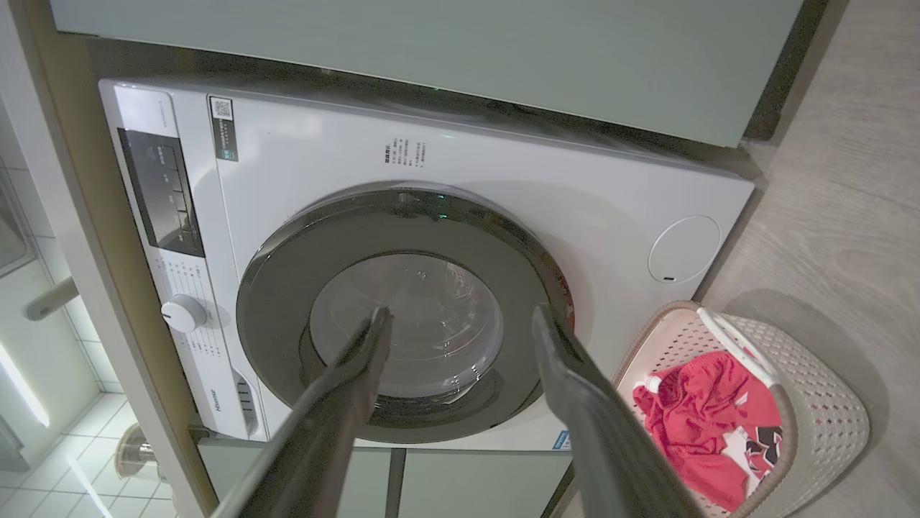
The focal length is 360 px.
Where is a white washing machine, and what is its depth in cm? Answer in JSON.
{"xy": [330, 203], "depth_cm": 41.2}
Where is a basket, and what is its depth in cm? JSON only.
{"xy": [688, 332], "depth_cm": 51.0}
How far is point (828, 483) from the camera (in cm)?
36.3
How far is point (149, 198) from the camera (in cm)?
43.2
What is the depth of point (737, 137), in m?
0.469
